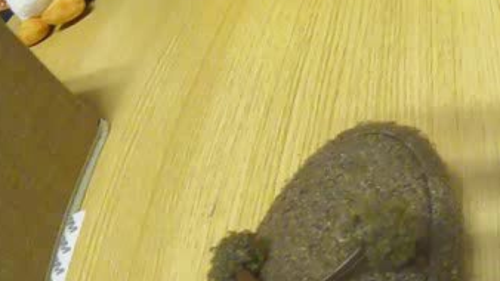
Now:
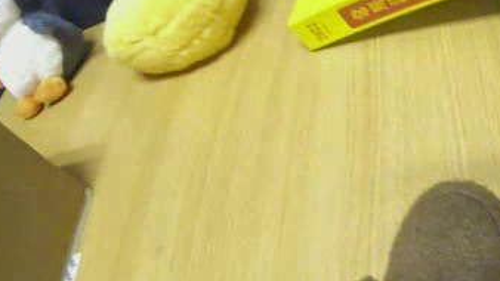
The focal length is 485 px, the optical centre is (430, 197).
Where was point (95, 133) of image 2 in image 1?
[119, 55]
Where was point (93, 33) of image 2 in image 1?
out of view
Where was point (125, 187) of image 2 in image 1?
[159, 121]
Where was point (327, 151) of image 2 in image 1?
[487, 81]
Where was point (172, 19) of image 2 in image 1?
out of view
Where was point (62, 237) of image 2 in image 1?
[62, 186]
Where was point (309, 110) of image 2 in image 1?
[448, 30]
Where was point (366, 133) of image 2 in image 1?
out of view
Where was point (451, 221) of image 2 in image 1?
out of view
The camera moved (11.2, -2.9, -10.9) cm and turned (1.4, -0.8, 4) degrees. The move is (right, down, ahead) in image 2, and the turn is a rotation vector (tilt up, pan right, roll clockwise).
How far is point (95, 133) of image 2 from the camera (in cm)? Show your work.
Same point in image 1: (119, 55)
Lens distortion: too large to triangulate
Estimated depth ~ 46.6 cm
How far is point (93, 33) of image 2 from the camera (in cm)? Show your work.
Same point in image 1: out of view, so can't triangulate
Estimated depth ~ 62.5 cm
